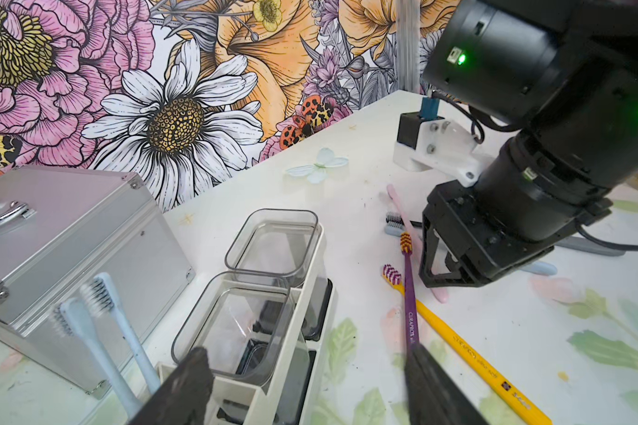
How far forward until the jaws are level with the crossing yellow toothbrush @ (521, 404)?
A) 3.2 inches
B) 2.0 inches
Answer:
A) 3.2 inches
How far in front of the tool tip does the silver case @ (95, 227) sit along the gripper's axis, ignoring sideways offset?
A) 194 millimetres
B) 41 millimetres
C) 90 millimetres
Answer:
A) 194 millimetres
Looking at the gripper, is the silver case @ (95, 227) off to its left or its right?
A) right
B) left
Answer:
B) left
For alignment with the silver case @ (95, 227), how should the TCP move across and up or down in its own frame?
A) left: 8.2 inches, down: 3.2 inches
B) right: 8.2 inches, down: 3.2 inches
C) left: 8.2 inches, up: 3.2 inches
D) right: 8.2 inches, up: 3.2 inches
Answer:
A) left: 8.2 inches, down: 3.2 inches
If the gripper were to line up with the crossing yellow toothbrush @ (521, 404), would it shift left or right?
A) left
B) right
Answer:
B) right
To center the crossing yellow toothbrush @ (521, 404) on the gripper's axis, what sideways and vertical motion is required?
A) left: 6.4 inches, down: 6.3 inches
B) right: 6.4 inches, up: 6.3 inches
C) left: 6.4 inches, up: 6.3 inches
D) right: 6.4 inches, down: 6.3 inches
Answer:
D) right: 6.4 inches, down: 6.3 inches
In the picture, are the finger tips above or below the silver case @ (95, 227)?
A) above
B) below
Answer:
B) below
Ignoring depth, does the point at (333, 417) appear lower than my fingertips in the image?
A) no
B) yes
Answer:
B) yes
